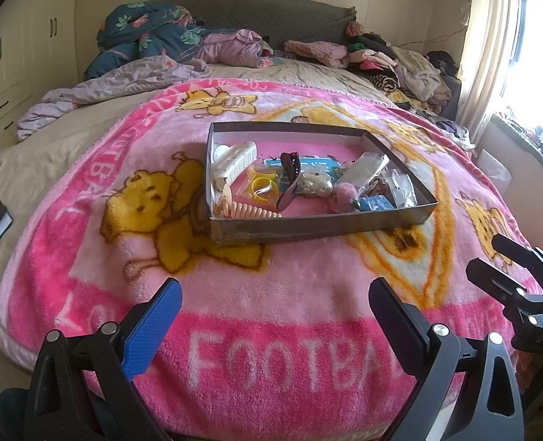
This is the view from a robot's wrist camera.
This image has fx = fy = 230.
closer to viewer the spot at pixel 225,297 vs the spot at pixel 447,130 - The spot at pixel 225,297
farther one between the spot at pixel 287,259 and the spot at pixel 326,339 - The spot at pixel 287,259
distant one of the spot at pixel 194,42, the spot at pixel 327,343 - The spot at pixel 194,42
the spot at pixel 374,403 camera distance - 14.9 cm
3D dist the spot at pixel 327,343 to the spot at pixel 194,42 - 139.1 cm
